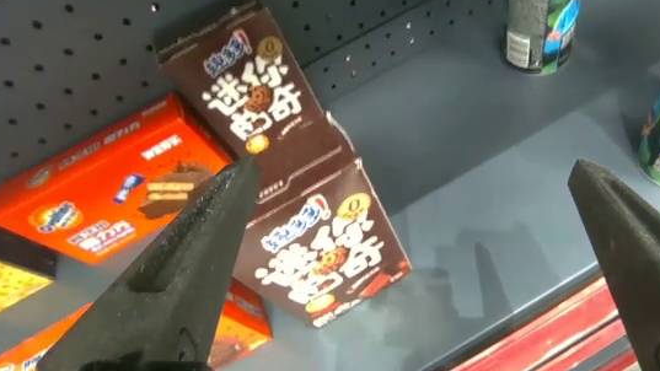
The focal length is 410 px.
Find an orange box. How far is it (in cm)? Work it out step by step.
Pixel: (105, 194)
Endpoints: (24, 236), (209, 139)
Apparent size = √((209 - 24)² + (236 - 139)²) = 209 px
Actual size ≈ 17.7 cm
Depth = focal length × actual size / apparent size = 410 × 17.7 / 209 = 34.7 cm
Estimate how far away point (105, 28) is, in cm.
30.9
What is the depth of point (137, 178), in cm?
35.8
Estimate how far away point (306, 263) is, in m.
0.242
